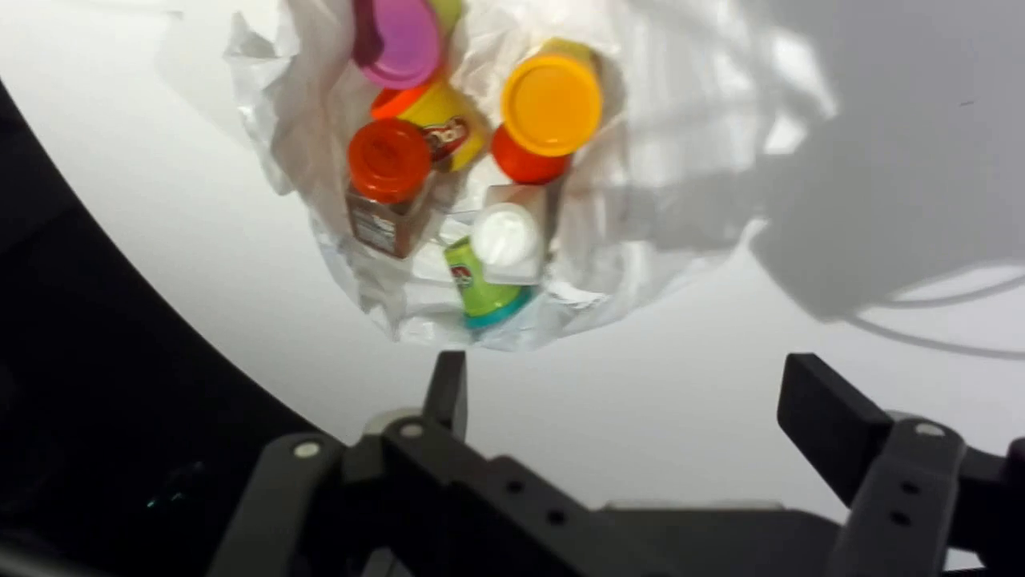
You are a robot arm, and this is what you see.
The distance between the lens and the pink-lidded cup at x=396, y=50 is 294 millimeters.
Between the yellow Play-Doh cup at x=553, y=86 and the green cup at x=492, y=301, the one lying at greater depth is the green cup.
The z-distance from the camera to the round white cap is 326 millimeters.
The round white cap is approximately 38 millimeters in width.
